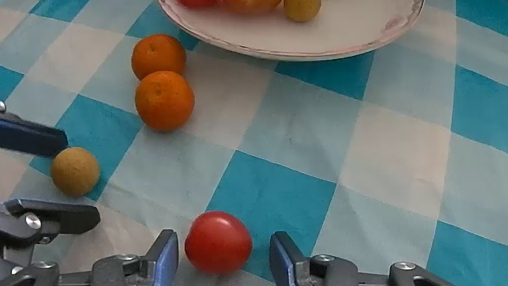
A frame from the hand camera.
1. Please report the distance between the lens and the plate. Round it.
22 cm
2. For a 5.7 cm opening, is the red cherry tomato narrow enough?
Yes
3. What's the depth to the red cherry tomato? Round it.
14 cm
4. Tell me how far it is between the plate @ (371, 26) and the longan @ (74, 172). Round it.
20 cm
